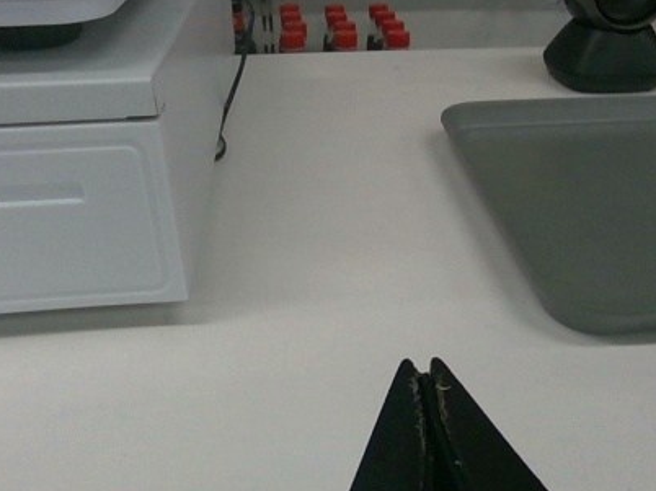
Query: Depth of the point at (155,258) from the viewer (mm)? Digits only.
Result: 270
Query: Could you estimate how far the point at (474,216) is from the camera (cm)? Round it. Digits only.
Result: 38
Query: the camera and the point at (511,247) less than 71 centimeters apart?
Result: Yes.
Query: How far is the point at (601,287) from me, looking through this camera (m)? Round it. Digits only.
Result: 0.31
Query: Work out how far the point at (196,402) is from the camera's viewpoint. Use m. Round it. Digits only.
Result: 0.25
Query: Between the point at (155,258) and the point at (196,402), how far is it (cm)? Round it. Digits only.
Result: 6
